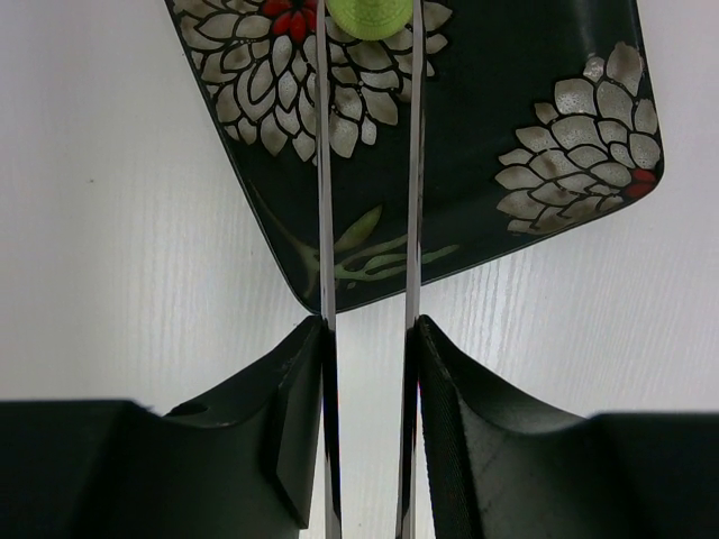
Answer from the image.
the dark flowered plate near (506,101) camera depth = 21.4 centimeters
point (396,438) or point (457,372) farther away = point (396,438)
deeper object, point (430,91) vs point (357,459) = point (357,459)
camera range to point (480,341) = 25.3 centimeters
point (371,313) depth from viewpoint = 24.5 centimeters
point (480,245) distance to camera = 21.6 centimeters
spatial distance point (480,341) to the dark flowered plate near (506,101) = 13.0 centimeters
